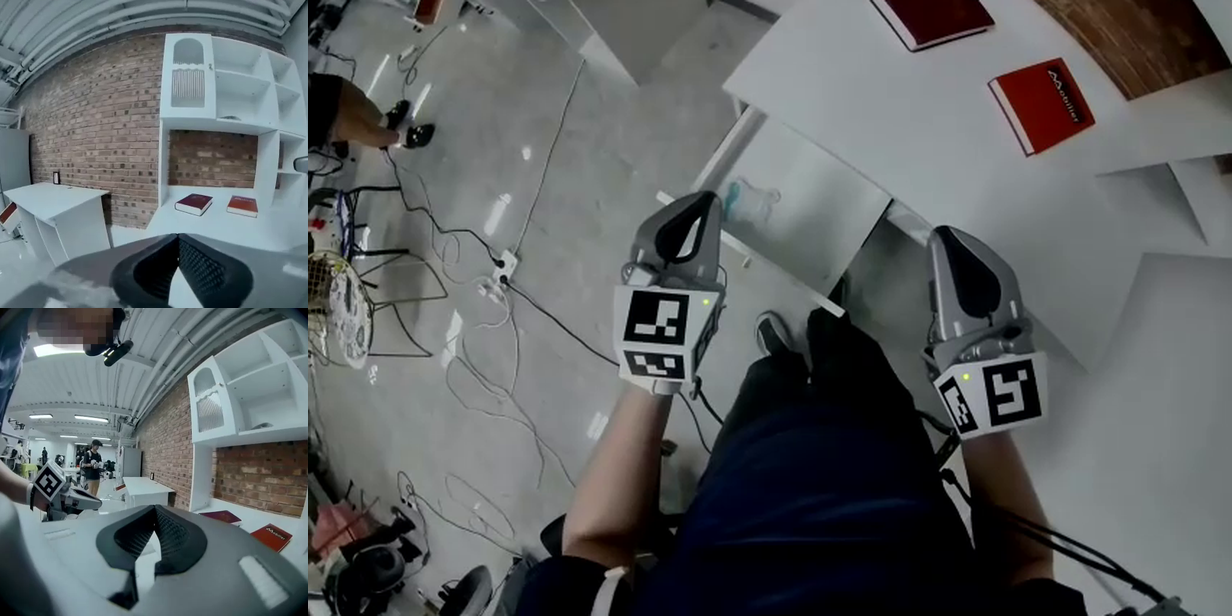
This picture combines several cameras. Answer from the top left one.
[request] Where along the depth axis is the spot at <244, 225>, counting from the camera (mm)?
[reply] 365 millimeters
[request] Where along the depth axis is the spot at <255, 134>, counting from the camera (mm)?
[reply] 662 millimeters
[request] Where along the depth axis is the spot at <88, 236>, counting from the camera (mm)?
[reply] 702 millimeters
[request] Where along the depth axis is the spot at <103, 211>, counting from the camera (mm)?
[reply] 1030 millimeters
[request] Where along the depth axis is the spot at <232, 133>, counting from the camera (mm)?
[reply] 777 millimeters
[request] Where along the depth axis is the spot at <253, 87>, counting from the camera (mm)?
[reply] 577 millimeters
[request] How much distance lies between the spot at <103, 211> and the spot at <152, 203>, point to point (mm)?
[reply] 507 millimeters
